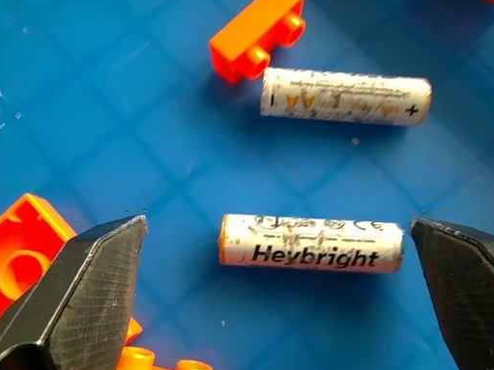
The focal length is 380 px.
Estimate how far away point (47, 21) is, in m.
0.129
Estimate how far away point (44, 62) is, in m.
0.126
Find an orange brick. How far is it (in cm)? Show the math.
Pixel: (257, 30)
Edges: (241, 12), (274, 48)
Span in the image = √((274 - 241)² + (48 - 12)²) = 49 px
Real span ≈ 1.5 cm
Distance from the camera = focal length × real span / span in the image = 380 × 1.5 / 49 = 11.6 cm
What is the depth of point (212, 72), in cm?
12.3
